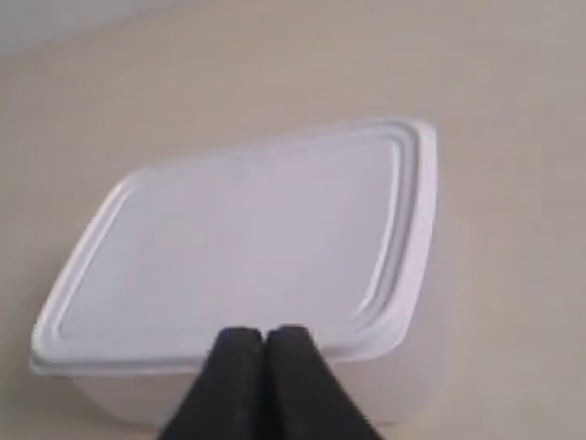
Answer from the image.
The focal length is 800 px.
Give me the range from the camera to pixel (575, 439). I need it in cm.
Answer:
29.5 cm.
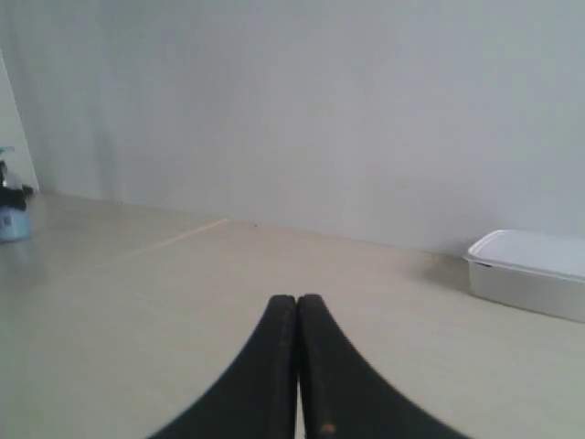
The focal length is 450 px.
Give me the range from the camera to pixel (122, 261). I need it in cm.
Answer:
94.1 cm.
